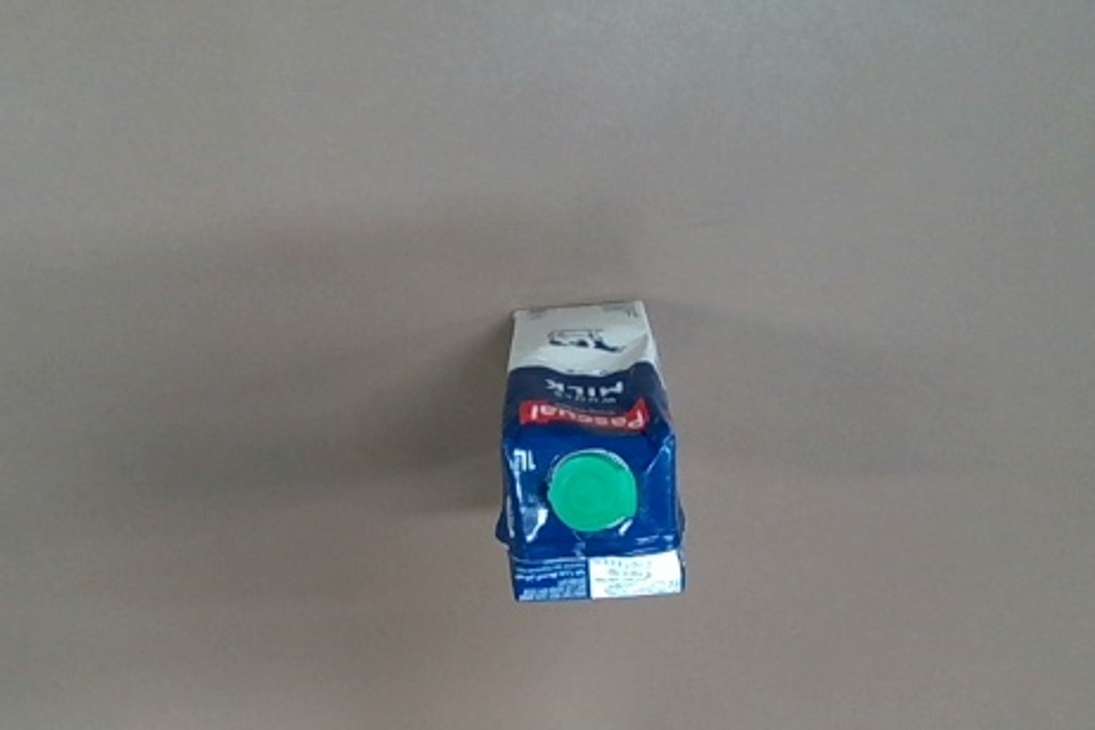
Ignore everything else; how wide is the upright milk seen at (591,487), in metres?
0.071 metres
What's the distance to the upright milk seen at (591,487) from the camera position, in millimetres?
366 millimetres
